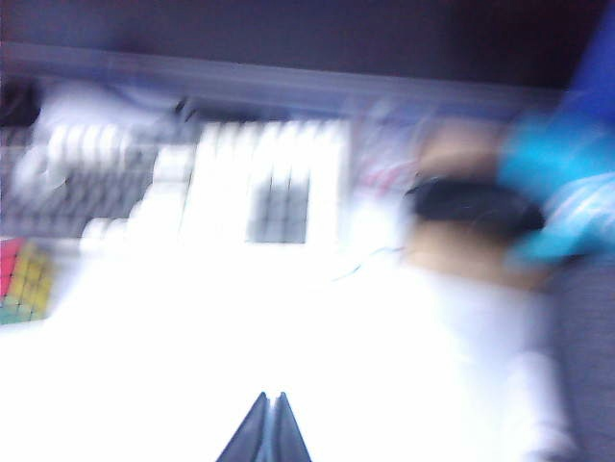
What is the depth value of the surface at x=151, y=297, in millimeters?
Answer:
420 millimetres
How much distance separates the camera from the surface at x=240, y=266, in millimeters?
Answer:
430 millimetres
Please tell me the depth of the surface at x=72, y=311 as seen from the camera. In millimeters, please.
Answer:
421 millimetres
How far off is the surface at x=23, y=391 from the surface at x=151, y=297, in millimeters?
Answer:
130 millimetres
